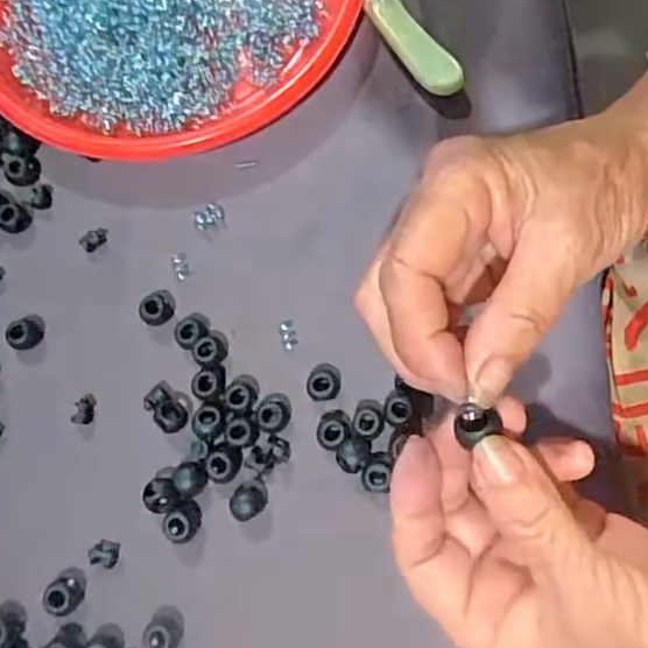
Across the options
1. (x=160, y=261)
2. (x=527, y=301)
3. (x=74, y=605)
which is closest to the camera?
(x=527, y=301)

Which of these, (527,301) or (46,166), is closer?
(527,301)

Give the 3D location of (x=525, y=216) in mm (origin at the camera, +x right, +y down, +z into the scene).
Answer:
(64, -34, 216)

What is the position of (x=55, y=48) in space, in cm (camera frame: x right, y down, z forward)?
(-15.1, -15.6, 38.8)

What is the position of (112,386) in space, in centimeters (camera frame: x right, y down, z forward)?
(-10.6, 3.0, 35.8)

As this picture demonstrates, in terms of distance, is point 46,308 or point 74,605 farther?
point 46,308

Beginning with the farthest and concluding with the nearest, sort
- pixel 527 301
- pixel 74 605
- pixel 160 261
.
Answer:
pixel 160 261 > pixel 74 605 > pixel 527 301

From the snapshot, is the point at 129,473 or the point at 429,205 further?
the point at 129,473

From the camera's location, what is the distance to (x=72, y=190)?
0.383 m

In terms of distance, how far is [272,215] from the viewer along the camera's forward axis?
36.8 cm

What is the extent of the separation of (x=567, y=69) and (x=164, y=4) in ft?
0.740

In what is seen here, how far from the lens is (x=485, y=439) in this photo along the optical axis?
22.2cm

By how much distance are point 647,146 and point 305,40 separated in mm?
216

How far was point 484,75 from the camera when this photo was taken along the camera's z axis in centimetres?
36.3

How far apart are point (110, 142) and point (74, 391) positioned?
12.8cm

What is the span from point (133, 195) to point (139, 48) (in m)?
0.082

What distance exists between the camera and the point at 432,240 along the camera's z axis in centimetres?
20.9

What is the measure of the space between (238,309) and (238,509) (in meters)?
0.097

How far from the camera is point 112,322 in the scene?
364 millimetres

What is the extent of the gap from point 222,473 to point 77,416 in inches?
3.11

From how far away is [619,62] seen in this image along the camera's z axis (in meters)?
0.861

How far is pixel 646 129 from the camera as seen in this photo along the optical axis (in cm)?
23.1

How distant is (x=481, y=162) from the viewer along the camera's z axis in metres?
0.213
